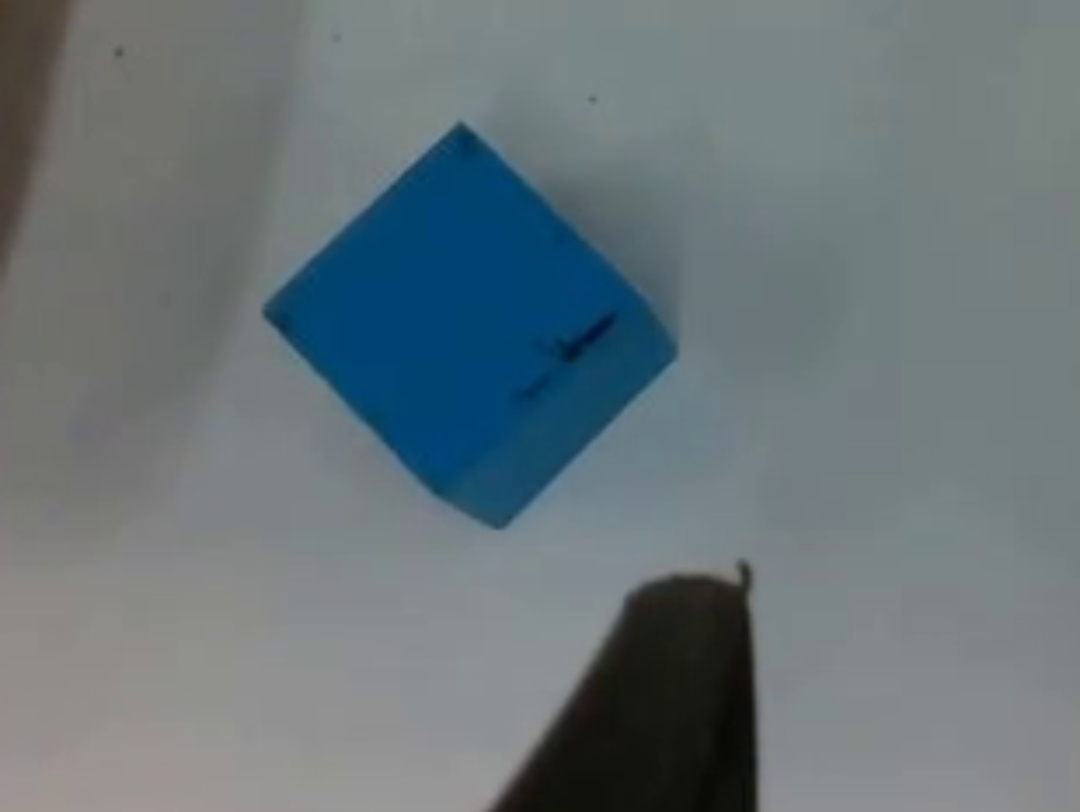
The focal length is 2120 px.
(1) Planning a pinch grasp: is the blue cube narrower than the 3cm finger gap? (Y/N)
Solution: N
